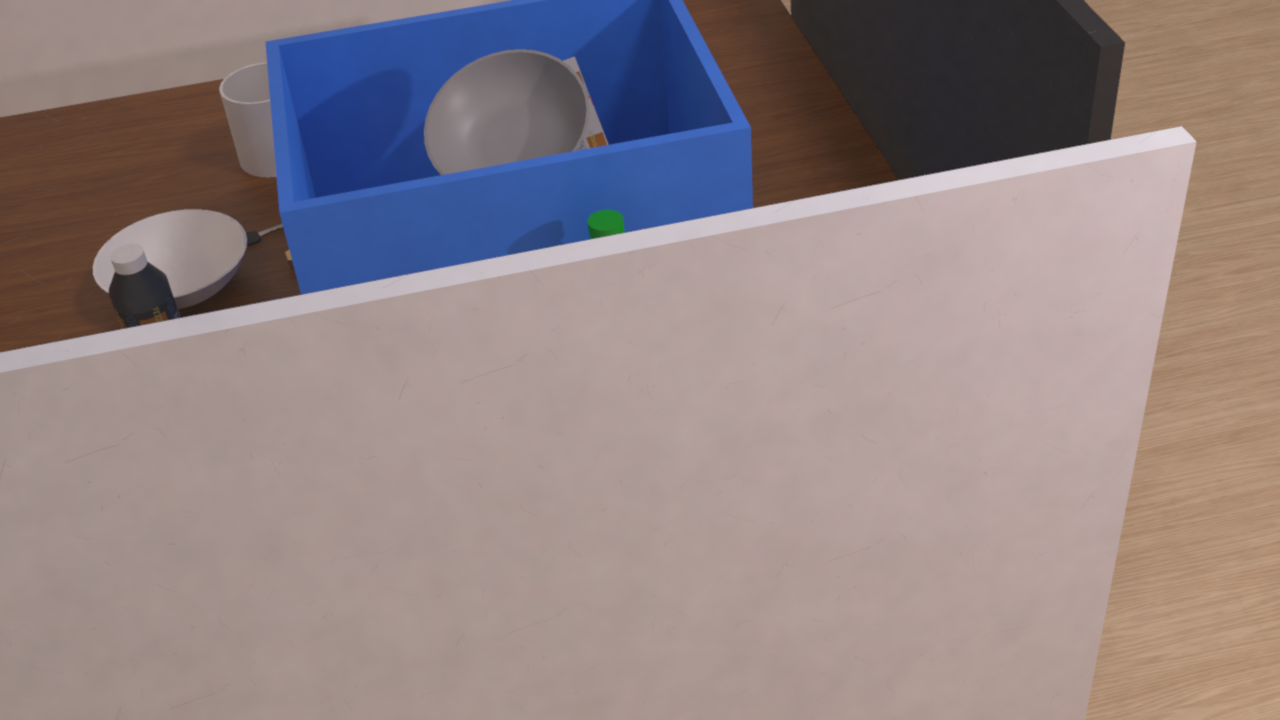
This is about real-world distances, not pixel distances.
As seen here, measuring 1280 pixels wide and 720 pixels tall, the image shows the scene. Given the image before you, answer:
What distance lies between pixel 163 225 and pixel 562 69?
0.481m

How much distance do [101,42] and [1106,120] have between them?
1250 mm

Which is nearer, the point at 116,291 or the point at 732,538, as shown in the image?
the point at 732,538

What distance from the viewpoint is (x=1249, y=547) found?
2100 mm

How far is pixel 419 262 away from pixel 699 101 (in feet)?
1.037

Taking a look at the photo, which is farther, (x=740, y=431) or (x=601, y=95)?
(x=601, y=95)

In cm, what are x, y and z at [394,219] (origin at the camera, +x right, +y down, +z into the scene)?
(-20.5, -11.8, 130.2)

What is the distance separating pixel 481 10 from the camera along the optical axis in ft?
4.978

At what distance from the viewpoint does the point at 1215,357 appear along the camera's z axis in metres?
2.395

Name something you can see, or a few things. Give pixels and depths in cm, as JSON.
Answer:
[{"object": "bowl", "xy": [506, 112], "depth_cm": 143.9}]

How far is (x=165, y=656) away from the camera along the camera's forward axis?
112.2 cm

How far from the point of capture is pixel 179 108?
1.849 metres

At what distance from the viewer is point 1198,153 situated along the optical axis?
2816 mm

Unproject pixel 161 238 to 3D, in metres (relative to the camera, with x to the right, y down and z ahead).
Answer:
(-0.494, -0.125, 1.606)

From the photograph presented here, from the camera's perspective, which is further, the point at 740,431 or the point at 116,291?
the point at 116,291

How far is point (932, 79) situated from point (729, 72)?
328 mm

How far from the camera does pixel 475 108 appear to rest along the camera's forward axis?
4.724 ft

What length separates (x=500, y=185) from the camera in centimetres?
130.4
